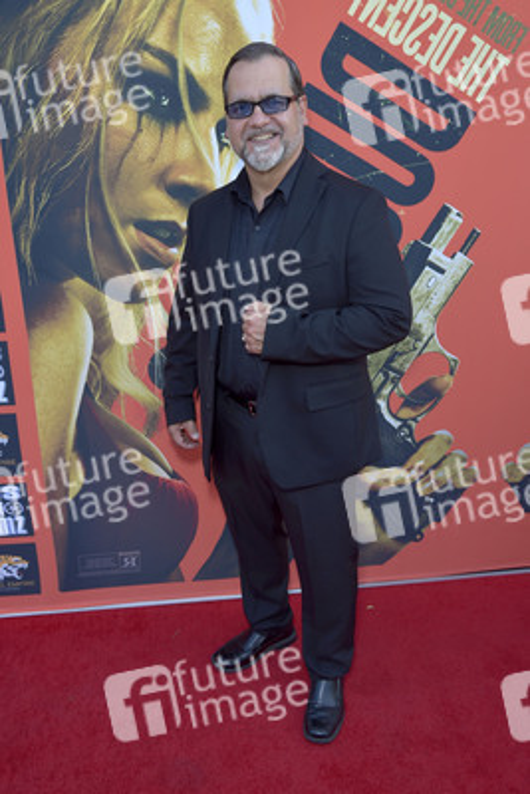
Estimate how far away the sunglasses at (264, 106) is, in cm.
145.5
